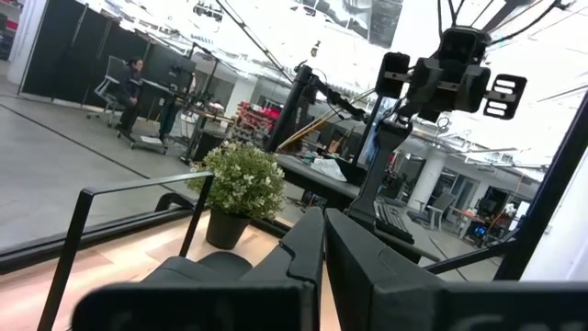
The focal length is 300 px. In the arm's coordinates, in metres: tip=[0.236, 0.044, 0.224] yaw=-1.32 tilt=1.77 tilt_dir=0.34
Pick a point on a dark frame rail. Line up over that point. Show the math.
Dark frame rail: pixel (90, 192)
Where the gripper would land: below the image
Gap right in the image ~ -0.153 m
Gap up in the image ~ 0.117 m
Image right, in the arm's axes = (cos(yaw), sin(yaw)) = (cos(-1.32), sin(-1.32)) = (0.248, -0.969)
Image up, in the arm's axes = (-sin(yaw), cos(yaw)) = (0.969, 0.248)
Move = gap right * image right + gap up * image up = -0.153 * (0.248, -0.969) + 0.117 * (0.969, 0.248) = (0.075, 0.177) m
Target = tip + move = (0.236, 0.044) + (0.075, 0.177) = (0.311, 0.221) m
Length of the move = sqrt(0.075**2 + 0.177**2) = 0.192 m
Lined up before moving (within 0.02 m)? 0.192 >= 0.02, so no
